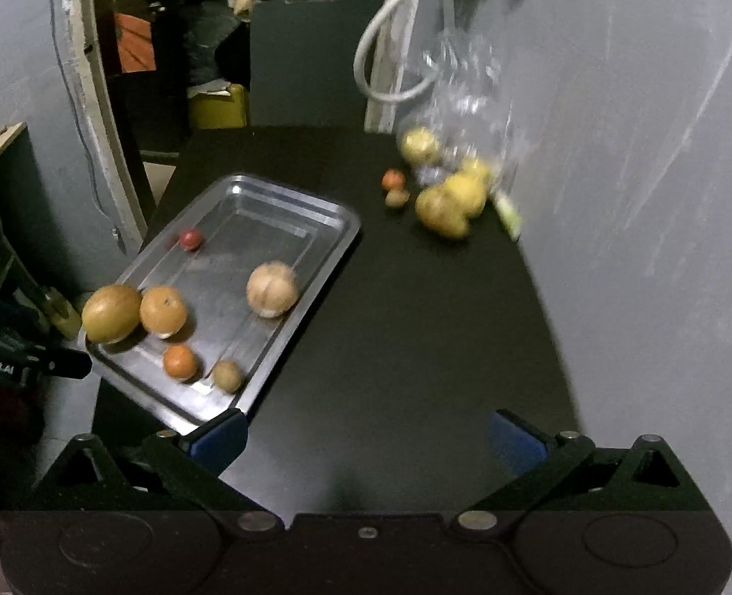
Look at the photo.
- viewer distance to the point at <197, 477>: 67 mm.
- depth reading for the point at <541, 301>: 423 mm.
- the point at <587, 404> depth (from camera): 328 mm.
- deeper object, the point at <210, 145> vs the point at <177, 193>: The point at <210, 145>.
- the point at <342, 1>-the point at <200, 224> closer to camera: The point at <200, 224>.
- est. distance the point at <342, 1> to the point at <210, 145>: 765 mm.
